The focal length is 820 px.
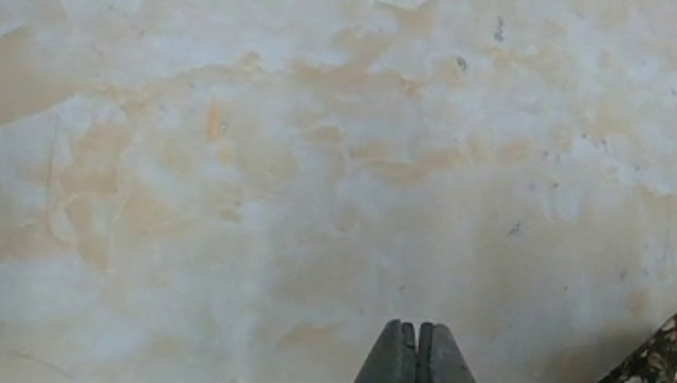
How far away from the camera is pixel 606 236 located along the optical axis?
340 millimetres

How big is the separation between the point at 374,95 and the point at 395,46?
0.02m

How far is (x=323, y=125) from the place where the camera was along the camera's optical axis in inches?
11.40

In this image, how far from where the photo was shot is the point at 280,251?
0.28 m

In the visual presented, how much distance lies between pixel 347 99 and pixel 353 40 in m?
0.02

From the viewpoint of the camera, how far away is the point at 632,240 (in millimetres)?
347

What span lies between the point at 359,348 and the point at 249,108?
9.0 cm

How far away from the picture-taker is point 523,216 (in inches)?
12.67

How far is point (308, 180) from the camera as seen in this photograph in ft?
0.93

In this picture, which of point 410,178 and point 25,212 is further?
point 410,178

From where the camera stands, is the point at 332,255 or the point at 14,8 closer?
the point at 14,8

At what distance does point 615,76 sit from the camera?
1.173 ft

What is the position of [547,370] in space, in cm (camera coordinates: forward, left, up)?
(31.5, -8.4, -7.1)

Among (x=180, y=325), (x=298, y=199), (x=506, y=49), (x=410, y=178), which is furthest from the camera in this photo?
(x=506, y=49)

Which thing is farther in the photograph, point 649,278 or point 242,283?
point 649,278

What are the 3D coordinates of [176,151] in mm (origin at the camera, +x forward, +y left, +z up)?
(265, 51, 12)

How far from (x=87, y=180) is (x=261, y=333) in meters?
0.07

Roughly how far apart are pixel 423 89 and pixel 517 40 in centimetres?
5.4

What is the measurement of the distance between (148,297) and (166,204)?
29 mm

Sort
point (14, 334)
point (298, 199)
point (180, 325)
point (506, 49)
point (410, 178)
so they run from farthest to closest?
point (506, 49) > point (410, 178) > point (298, 199) > point (180, 325) > point (14, 334)

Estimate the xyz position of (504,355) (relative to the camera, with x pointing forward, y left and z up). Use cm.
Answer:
(30.7, -6.4, -6.3)

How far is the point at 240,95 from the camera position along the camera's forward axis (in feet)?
0.91

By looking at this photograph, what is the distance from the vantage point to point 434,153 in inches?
12.14
